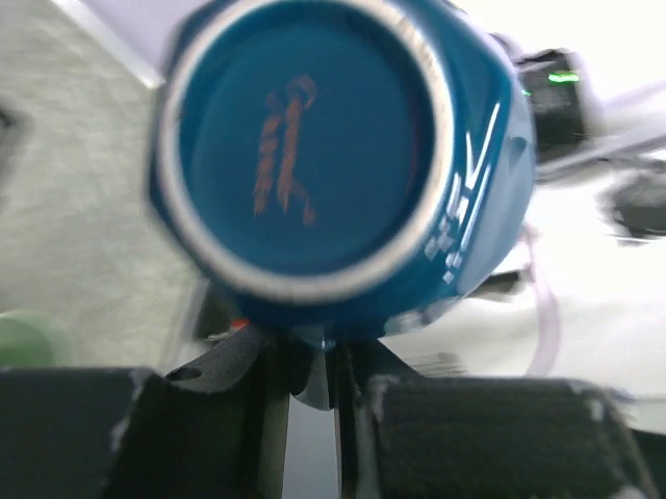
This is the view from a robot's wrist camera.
From this vantage point, how far off is the surface at (x=551, y=254)?
A: 109.5 centimeters
B: 161.5 centimeters
C: 74.2 centimeters
D: 238.4 centimeters
A
In this image, which is closer: the surface at (x=477, y=198) or the surface at (x=68, y=252)?
A: the surface at (x=68, y=252)
B: the surface at (x=477, y=198)
B
Estimate how far from the lens the surface at (x=111, y=43) is.
A: 56.4 centimeters
B: 123.7 centimeters
A
What distance is the surface at (x=596, y=251) from the camera at?
A: 107.1 centimeters
B: 163.8 centimeters
C: 250.4 centimeters
A
